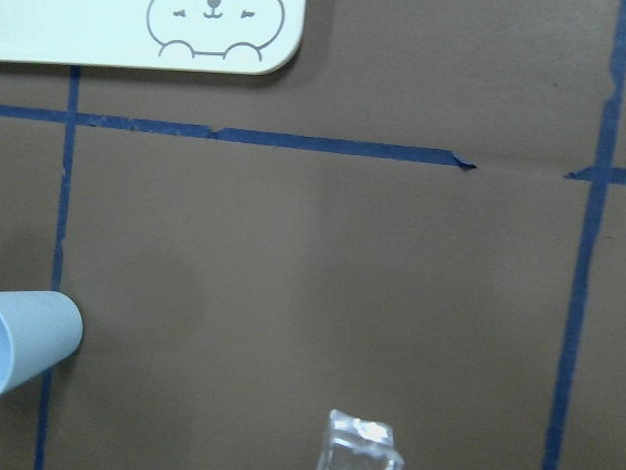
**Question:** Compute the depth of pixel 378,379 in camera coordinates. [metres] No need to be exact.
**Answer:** It's 0.35 m away.

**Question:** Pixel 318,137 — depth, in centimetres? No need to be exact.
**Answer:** Looks like 36 cm.

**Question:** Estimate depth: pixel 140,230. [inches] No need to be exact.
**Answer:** It's 16 in away.

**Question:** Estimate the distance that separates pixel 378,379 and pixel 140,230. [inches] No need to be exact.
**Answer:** They're about 8 in apart.

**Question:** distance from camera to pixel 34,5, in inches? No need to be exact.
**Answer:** Pixel 34,5 sits about 16 in away.

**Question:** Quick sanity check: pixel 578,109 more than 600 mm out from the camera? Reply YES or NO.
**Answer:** NO

